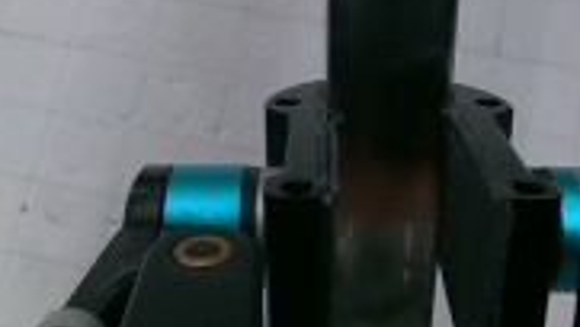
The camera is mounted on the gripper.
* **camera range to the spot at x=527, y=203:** 2.8 in
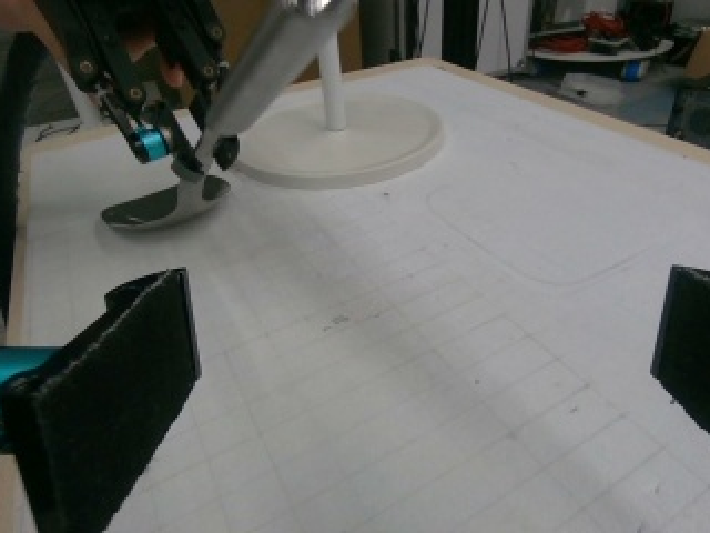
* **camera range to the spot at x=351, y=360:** 9.8 in
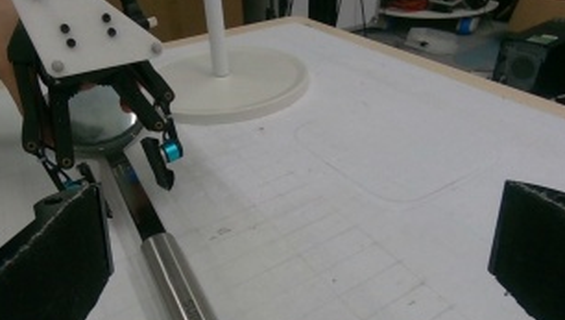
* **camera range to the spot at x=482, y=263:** 9.8 in
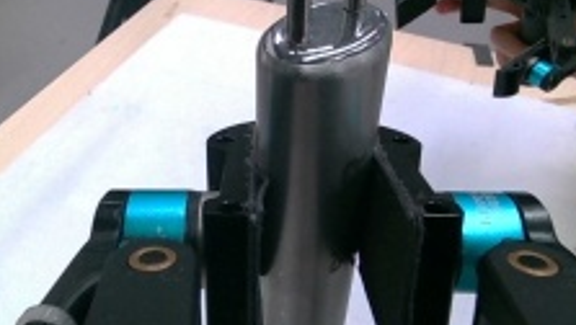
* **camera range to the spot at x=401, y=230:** 3.3 in
